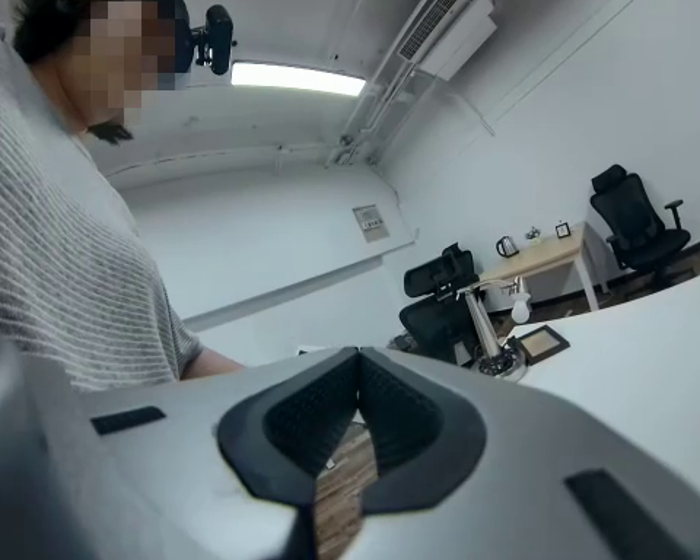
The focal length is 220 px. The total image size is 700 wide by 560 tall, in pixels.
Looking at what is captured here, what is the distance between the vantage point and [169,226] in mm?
2031

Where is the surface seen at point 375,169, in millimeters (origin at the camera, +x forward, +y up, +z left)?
(3553, 1939, -452)

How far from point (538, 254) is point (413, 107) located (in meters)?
2.467

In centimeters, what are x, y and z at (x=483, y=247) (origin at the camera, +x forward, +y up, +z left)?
(249.4, 36.9, -168.3)

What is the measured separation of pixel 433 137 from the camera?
8.024 feet

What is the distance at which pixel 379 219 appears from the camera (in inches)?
131.64

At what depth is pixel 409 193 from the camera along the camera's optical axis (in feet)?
10.568

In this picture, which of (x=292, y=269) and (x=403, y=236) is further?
(x=403, y=236)

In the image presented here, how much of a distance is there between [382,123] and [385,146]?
0.405 metres

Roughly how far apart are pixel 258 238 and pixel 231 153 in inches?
41.29

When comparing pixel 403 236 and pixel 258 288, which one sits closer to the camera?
pixel 258 288

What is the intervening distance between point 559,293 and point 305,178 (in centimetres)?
357.9

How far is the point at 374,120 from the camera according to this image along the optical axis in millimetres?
2452

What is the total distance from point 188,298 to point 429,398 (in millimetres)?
2612

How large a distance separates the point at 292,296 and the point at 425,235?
2160mm

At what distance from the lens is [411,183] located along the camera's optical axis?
10.108ft

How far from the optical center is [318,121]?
2435 millimetres

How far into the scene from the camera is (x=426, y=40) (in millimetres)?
1214

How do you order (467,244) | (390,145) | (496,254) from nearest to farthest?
1. (496,254)
2. (467,244)
3. (390,145)

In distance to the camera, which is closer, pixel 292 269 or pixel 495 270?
pixel 495 270

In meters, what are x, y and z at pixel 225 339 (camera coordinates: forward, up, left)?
(2.199, -0.662, 1.318)

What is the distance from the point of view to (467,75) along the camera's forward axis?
5.524 feet

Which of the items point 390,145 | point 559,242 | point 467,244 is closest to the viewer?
point 559,242
